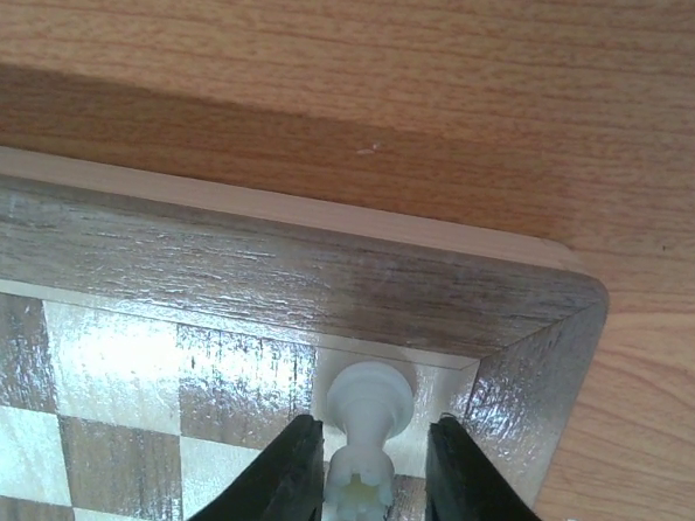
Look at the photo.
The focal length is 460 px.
finger-to-board located at x=234, y=271 gap: 5 centimetres.
